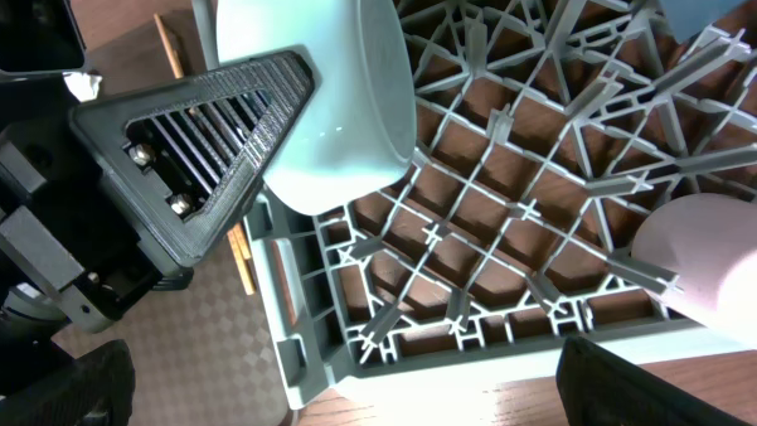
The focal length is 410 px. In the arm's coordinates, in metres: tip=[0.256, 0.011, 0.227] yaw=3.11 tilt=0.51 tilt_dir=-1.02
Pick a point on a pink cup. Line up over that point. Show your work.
Pink cup: pixel (707, 252)
Where the gripper would land: (440, 266)
Offset right in the picture: about 0.134 m
Offset up in the picture: about 0.020 m
Picture right, in the arm's axes = (cos(yaw), sin(yaw)) = (cos(3.11), sin(3.11)) = (-1.000, 0.032)
Picture up, in the arm's axes = (-sin(yaw), cos(yaw)) = (-0.032, -1.000)
Move = offset right * picture right + offset up * picture up = 0.134 * (-1.000, 0.032) + 0.020 * (-0.032, -1.000) = (-0.135, -0.016) m
Target = tip + move = (0.256, 0.011) + (-0.135, -0.016) = (0.121, -0.005) m
Distance to move = sqrt((-0.135)^2 + (-0.016)^2) = 0.136 m
Lined up before the move (within 0.02 m)? 0.136 >= 0.02, so no
